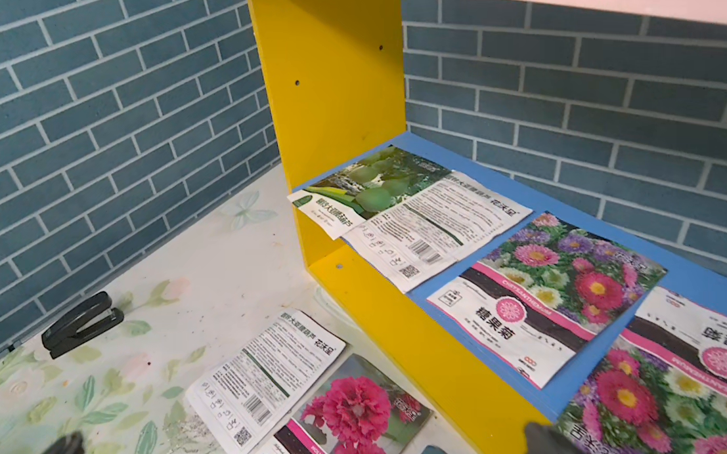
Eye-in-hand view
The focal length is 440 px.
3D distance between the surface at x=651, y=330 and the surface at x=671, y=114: 30 cm
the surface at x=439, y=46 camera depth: 70 cm
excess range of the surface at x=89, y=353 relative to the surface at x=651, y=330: 19 cm
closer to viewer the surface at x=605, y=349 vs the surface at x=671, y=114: the surface at x=605, y=349
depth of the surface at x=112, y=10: 62 cm
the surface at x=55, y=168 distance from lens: 63 cm
